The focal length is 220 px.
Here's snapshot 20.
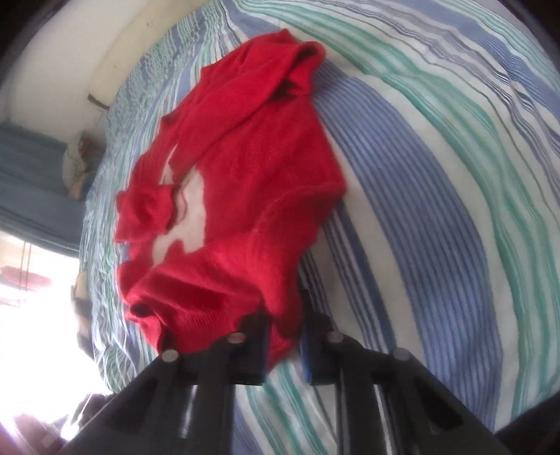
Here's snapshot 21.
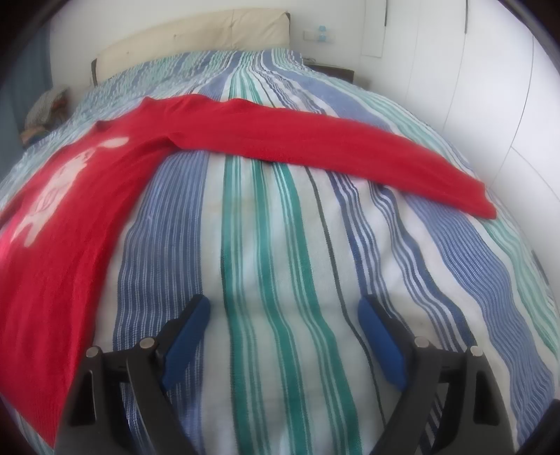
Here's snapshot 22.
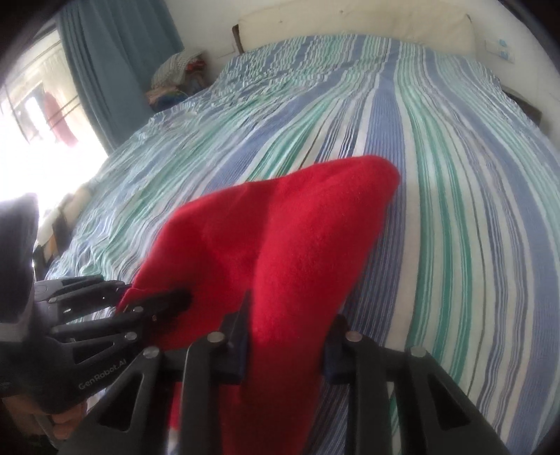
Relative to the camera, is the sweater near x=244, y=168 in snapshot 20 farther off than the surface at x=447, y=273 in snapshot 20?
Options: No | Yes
Yes
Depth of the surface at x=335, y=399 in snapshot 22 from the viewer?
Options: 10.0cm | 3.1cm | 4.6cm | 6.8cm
10.0cm
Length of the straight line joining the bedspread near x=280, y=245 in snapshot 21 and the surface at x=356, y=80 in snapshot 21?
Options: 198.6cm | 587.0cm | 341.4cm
198.6cm
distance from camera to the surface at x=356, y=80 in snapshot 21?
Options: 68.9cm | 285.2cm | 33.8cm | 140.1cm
140.1cm
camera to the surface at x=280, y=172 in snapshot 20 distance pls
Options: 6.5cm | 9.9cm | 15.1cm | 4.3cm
15.1cm
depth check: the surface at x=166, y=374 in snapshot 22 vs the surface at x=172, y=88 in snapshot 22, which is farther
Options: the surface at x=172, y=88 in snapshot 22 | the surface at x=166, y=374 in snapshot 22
the surface at x=172, y=88 in snapshot 22
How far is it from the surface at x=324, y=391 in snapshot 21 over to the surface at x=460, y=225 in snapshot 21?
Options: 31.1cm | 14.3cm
14.3cm
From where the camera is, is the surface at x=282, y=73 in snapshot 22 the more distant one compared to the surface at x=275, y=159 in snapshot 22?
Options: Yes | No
Yes
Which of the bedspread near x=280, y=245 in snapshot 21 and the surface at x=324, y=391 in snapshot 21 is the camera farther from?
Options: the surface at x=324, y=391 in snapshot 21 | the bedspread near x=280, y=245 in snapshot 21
the bedspread near x=280, y=245 in snapshot 21
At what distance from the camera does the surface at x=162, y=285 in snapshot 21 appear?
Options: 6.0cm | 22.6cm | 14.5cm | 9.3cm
9.3cm
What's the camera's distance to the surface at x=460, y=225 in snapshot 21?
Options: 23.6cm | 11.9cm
11.9cm
